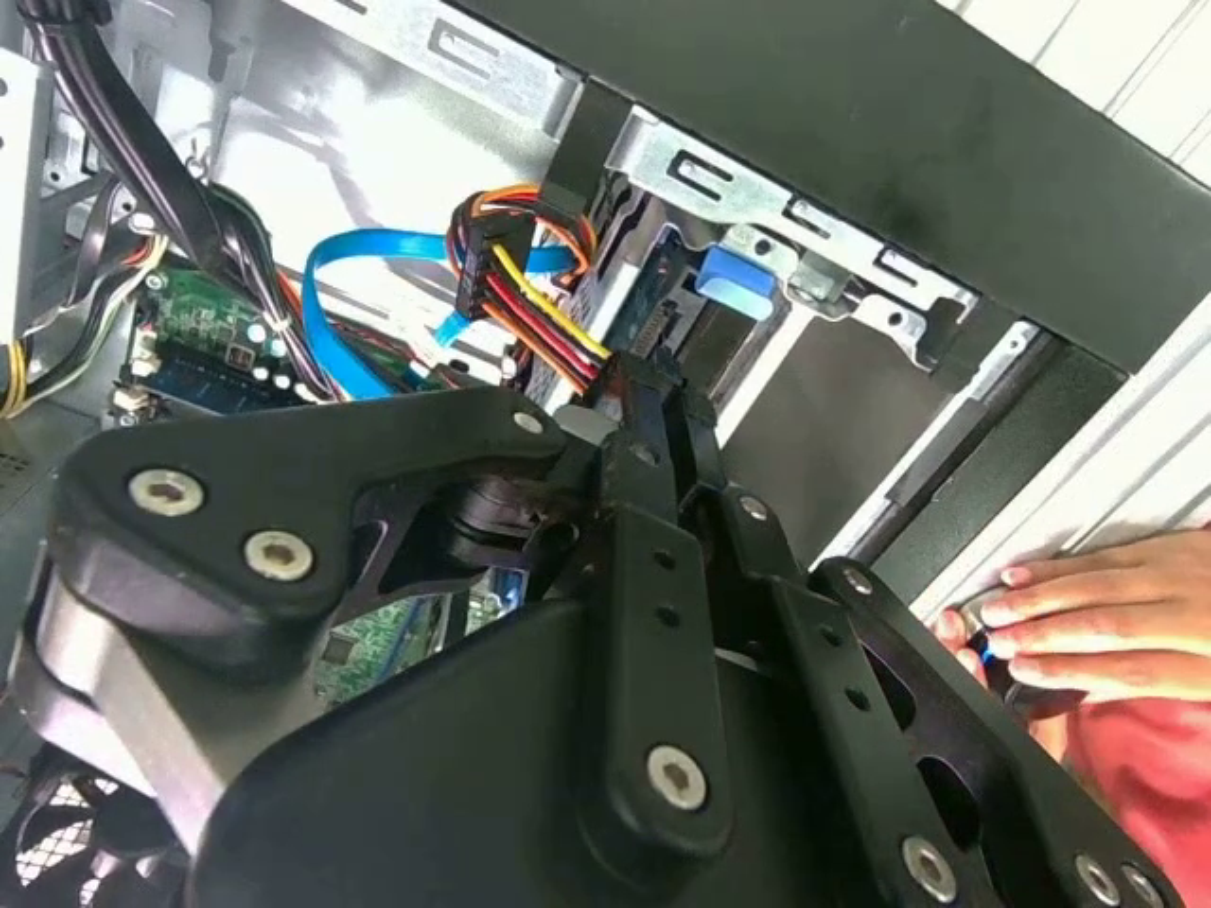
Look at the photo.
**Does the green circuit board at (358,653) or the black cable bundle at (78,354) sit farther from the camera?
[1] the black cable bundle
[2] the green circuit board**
[2] the green circuit board

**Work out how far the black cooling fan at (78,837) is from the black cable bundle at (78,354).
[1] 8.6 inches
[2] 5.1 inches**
[1] 8.6 inches

